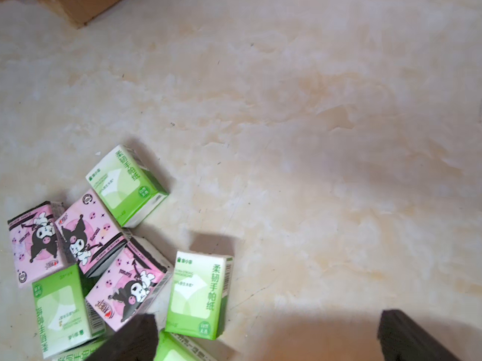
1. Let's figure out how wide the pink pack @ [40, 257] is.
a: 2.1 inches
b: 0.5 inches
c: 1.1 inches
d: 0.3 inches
a
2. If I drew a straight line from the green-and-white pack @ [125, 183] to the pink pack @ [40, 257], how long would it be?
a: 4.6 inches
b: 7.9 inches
a
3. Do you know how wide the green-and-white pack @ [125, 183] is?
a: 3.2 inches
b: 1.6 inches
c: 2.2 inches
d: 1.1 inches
a
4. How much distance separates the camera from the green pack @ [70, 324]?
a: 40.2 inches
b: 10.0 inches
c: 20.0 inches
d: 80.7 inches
b
